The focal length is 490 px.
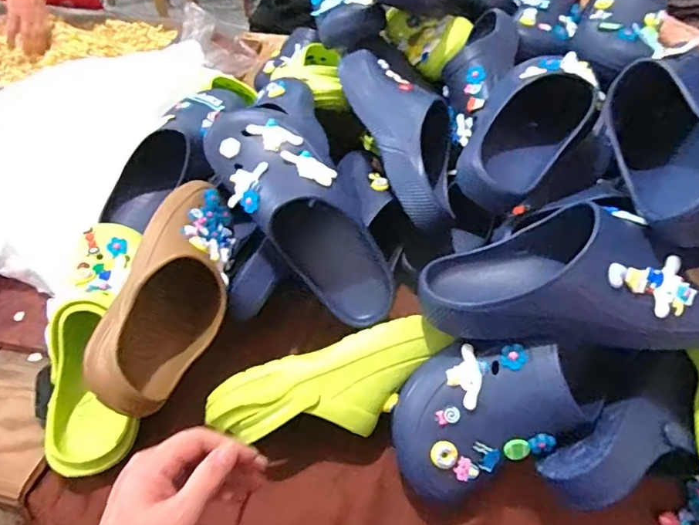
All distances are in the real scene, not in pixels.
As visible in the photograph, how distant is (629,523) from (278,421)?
370 millimetres

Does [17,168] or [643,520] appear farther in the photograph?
[17,168]

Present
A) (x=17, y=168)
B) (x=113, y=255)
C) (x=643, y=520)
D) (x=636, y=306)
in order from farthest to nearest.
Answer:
(x=17, y=168)
(x=113, y=255)
(x=643, y=520)
(x=636, y=306)

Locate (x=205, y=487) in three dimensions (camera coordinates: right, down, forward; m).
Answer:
(-0.094, 0.146, 0.318)

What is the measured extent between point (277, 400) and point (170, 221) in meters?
0.23

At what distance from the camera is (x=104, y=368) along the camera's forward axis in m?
0.45

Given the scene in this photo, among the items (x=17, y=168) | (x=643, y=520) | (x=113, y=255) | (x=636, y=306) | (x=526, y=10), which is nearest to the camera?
(x=636, y=306)

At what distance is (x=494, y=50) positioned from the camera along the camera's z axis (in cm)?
69.7

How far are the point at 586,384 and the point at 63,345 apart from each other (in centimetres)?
55.2

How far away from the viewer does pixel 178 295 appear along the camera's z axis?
578 millimetres

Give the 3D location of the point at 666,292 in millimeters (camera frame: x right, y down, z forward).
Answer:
(269, 25, 421)

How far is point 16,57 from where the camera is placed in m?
1.03

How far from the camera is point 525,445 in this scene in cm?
46.6

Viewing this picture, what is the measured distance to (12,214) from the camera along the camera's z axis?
72.4cm

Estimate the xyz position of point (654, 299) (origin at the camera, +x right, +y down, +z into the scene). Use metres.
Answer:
(0.259, 0.032, 0.422)

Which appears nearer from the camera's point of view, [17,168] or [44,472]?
[44,472]

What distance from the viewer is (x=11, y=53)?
3.389 feet

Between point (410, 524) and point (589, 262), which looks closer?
point (589, 262)

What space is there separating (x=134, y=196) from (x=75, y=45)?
0.56 meters

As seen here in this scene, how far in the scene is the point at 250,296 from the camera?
0.57 meters

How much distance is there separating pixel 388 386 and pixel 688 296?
28.5 centimetres

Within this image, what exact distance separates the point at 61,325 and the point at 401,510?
1.320 feet

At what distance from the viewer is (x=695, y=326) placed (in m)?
0.42
